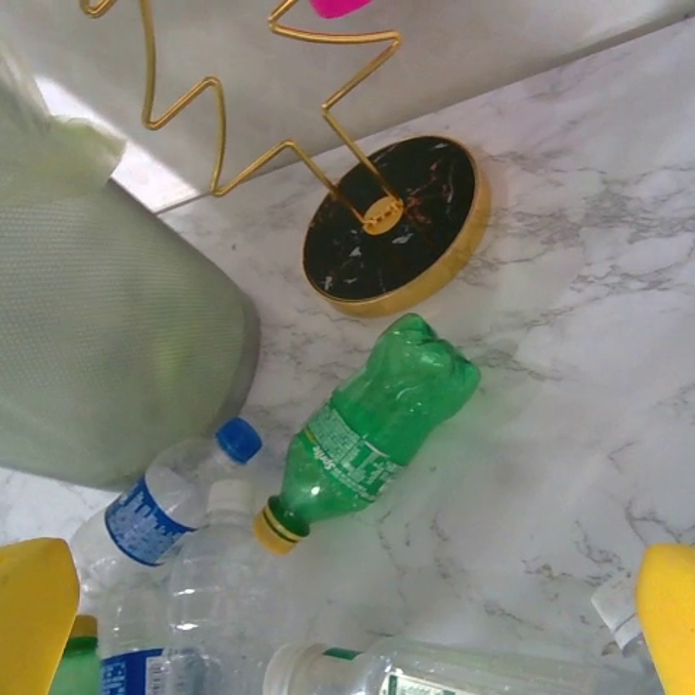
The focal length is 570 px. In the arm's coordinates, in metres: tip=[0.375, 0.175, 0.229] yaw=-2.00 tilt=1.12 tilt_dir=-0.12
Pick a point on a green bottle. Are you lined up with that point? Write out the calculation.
Green bottle: pixel (375, 427)
Spot straight below the gripper: (629, 676)
Error right in the picture ~ -0.089 m
Error up in the picture ~ 0.119 m
Picture right, in the arm's axes = (cos(yaw), sin(yaw)) = (cos(-2.00), sin(-2.00)) = (-0.416, -0.909)
Picture up, in the arm's axes = (-sin(yaw), cos(yaw)) = (0.909, -0.416)
Move = error right * picture right + error up * picture up = -0.089 * (-0.416, -0.909) + 0.119 * (0.909, -0.416) = (0.145, 0.031) m
Goal = tip + move = (0.375, 0.175) + (0.145, 0.031) = (0.520, 0.206) m
Distance to move = sqrt(0.145**2 + 0.031**2) = 0.148 m
Lined up (within 0.02 m)? 0.148 >= 0.02, so no
